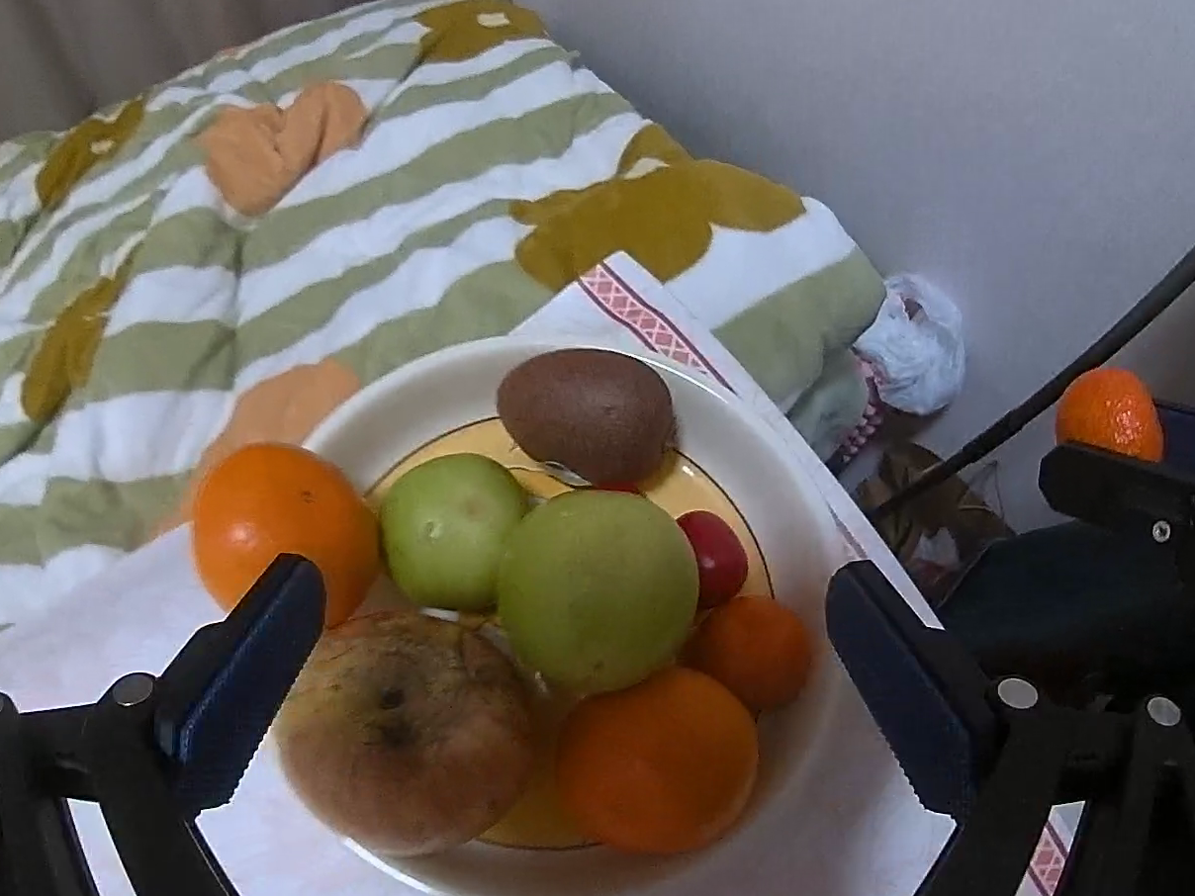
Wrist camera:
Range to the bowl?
22.5 cm
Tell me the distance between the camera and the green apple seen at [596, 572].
14.0 cm
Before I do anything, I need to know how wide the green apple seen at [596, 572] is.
5.1 cm
